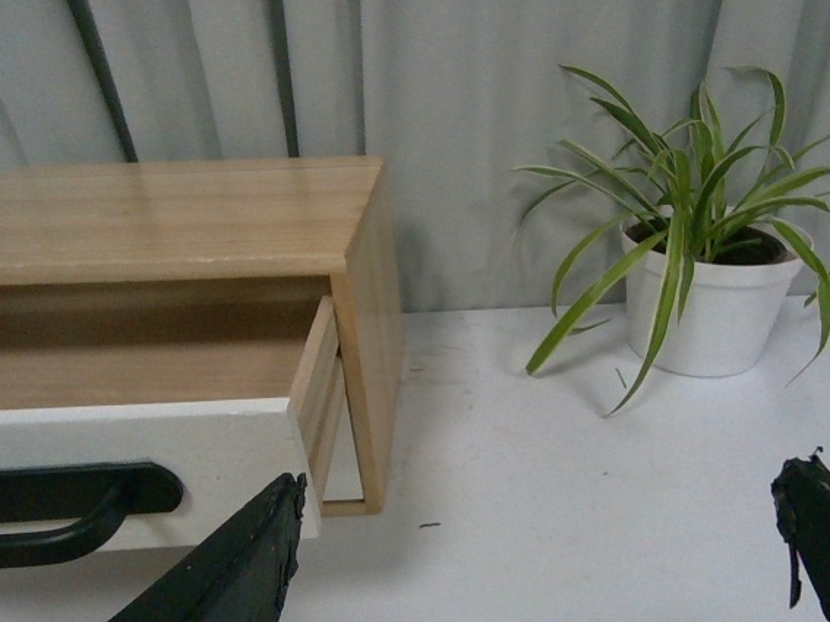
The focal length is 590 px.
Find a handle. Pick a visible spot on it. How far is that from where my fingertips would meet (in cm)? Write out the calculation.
Where the fingertips would meet: at (514, 479), depth ≈ 10.0 cm
Handle: at (73, 502), depth ≈ 24.3 cm
Forward = object depth - fingertip depth = 24.3 - 10.0 = 14.3 cm
Right of the fingertips ≈ -17.5 cm
Down from the fingertips ≈ 4.3 cm
Straight-line distance = √(forward² + right² + down²) = √(14.3² + (-17.5)² + 4.3²) = 23.0 cm
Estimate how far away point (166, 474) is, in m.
0.24
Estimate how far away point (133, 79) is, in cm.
54.1
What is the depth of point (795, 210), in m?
0.64
